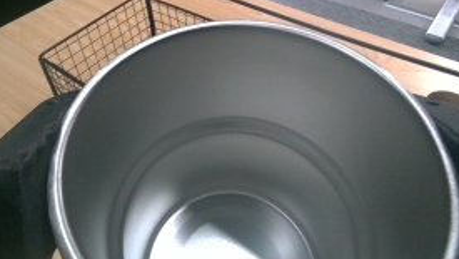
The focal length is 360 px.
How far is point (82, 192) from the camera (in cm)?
7.8
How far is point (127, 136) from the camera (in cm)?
9.3
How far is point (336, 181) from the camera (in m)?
0.097
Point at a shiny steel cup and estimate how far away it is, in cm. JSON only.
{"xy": [252, 169], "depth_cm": 11.6}
